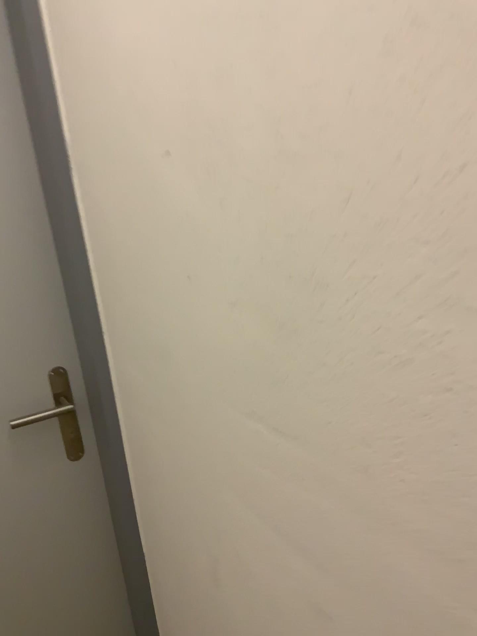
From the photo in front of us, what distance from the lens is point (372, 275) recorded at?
1.38 feet

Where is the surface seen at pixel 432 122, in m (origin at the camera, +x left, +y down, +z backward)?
(-0.13, -0.12, -0.34)

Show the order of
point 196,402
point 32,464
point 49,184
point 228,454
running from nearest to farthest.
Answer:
1. point 228,454
2. point 196,402
3. point 49,184
4. point 32,464

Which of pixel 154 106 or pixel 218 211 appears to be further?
pixel 154 106

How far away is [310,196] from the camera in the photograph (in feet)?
1.51

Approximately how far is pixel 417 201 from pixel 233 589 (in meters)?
0.71

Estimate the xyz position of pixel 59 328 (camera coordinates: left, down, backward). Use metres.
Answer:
(0.39, 0.04, -1.15)

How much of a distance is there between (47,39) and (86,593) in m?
1.24

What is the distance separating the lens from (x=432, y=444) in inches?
16.1

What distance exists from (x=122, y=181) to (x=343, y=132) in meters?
0.48

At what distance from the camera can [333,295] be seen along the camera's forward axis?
466 millimetres

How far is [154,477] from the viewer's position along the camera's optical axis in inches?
40.9

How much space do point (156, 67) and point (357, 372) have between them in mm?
447

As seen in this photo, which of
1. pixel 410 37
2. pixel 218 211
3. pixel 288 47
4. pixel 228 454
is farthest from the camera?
pixel 228 454

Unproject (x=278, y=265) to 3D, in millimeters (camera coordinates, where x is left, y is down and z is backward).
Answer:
(-41, -45, -524)

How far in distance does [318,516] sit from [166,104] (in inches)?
20.2

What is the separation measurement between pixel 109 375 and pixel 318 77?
81cm

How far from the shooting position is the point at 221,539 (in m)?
0.83

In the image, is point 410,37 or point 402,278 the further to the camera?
point 402,278

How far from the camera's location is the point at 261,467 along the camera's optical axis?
66 cm

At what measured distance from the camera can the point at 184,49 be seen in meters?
0.58

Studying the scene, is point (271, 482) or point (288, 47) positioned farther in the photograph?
point (271, 482)

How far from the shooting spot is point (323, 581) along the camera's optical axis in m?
0.60
